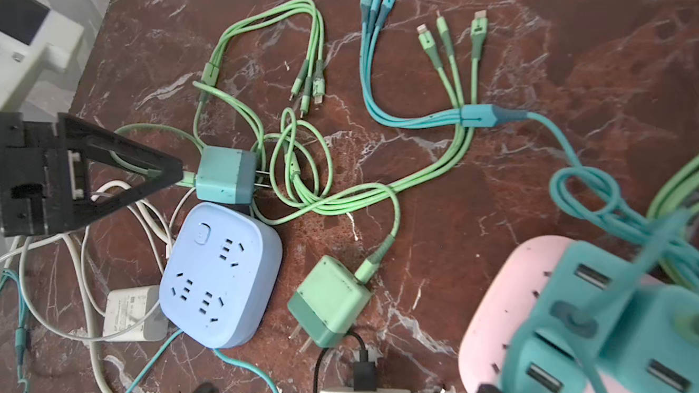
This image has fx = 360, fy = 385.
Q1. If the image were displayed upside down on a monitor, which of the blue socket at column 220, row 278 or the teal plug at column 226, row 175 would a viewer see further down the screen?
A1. the teal plug

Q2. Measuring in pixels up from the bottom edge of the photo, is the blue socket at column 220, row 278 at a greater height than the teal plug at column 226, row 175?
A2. no

